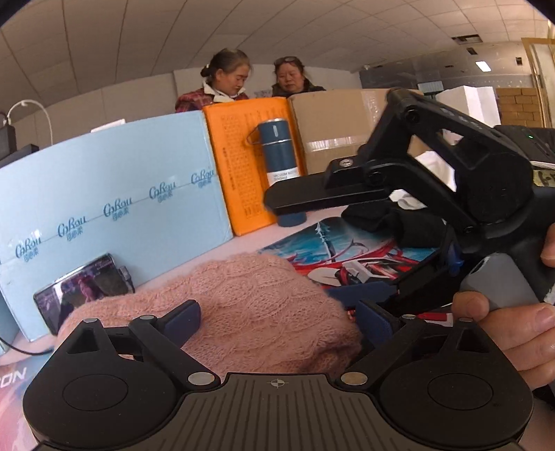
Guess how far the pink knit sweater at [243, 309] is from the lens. Roughly 5.6 inches.
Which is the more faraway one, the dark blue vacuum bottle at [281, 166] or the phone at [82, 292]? The dark blue vacuum bottle.
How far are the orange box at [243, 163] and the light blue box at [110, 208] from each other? Roughly 11.1 inches.
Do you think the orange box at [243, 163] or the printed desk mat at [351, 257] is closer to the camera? The printed desk mat.
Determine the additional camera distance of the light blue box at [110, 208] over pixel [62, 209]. Roughly 2.3 inches.
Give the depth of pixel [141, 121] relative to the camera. Roughly 15.1 inches.
